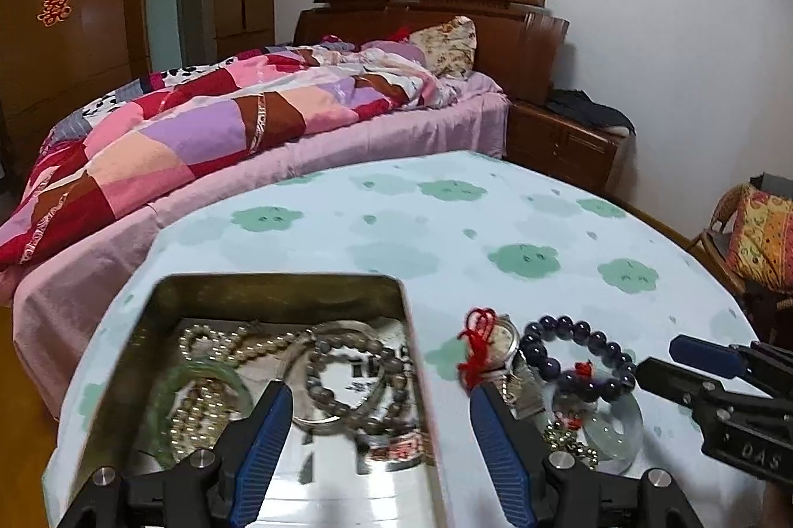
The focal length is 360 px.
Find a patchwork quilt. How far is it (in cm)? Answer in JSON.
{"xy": [170, 128], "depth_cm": 68.3}
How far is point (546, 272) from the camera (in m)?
0.275
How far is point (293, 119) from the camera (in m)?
0.870
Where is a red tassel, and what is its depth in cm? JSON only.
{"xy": [478, 329], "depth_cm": 19.6}
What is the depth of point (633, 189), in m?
1.450
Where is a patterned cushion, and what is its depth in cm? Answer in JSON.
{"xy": [448, 45], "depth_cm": 140.2}
